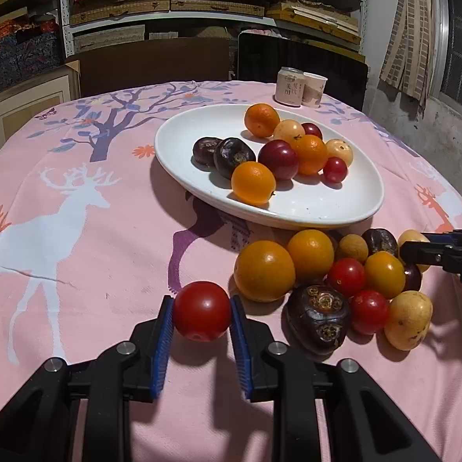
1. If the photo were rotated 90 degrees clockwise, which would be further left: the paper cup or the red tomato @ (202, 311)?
The red tomato
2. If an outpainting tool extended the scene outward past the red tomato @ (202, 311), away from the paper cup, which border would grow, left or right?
Left
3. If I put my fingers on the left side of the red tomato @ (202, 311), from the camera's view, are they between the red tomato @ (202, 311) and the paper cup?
No
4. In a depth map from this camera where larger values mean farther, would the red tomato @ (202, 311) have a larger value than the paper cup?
No
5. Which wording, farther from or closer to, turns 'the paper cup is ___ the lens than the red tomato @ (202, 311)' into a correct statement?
Farther from
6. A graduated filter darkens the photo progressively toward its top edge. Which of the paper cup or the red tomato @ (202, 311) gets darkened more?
The paper cup
